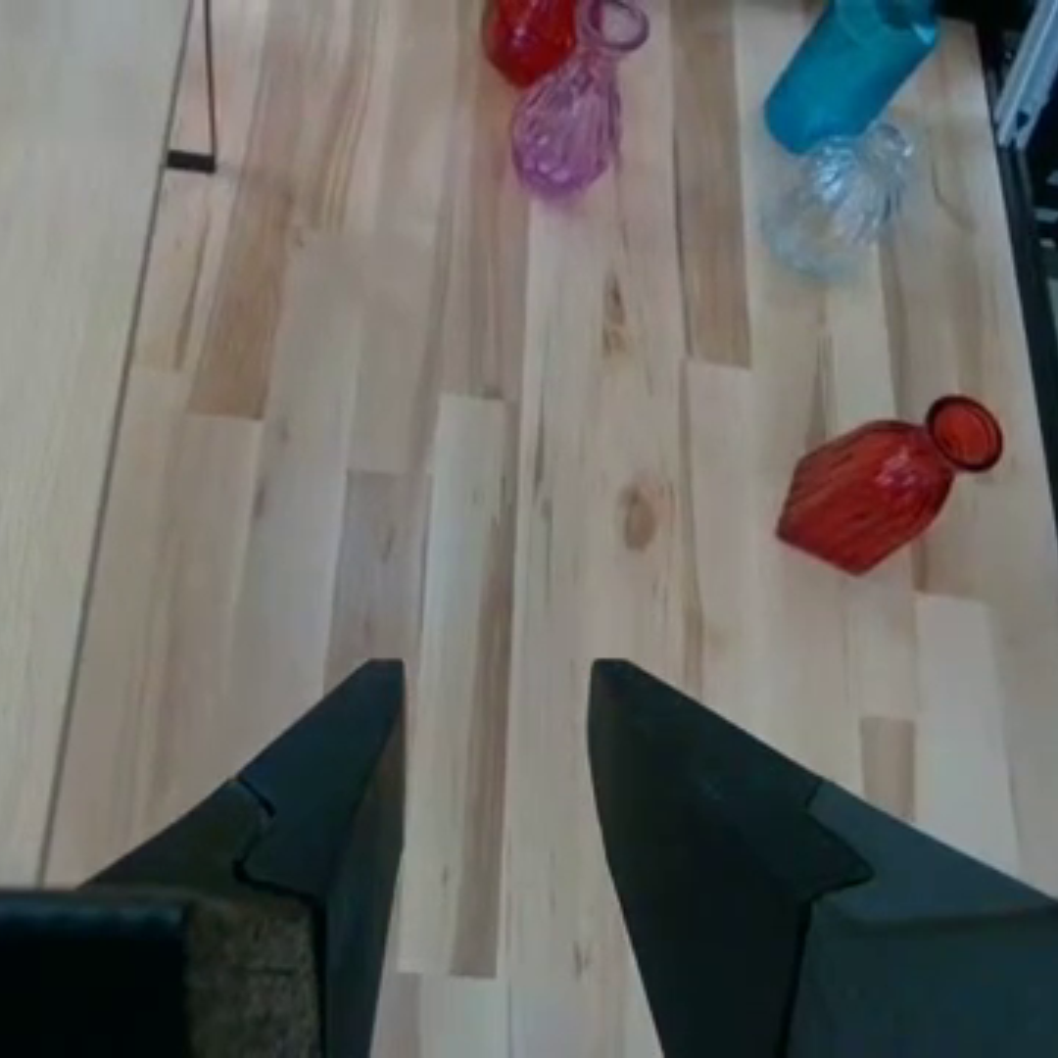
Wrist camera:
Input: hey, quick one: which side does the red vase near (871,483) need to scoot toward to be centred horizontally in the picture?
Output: left
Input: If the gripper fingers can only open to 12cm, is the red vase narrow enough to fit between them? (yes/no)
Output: yes
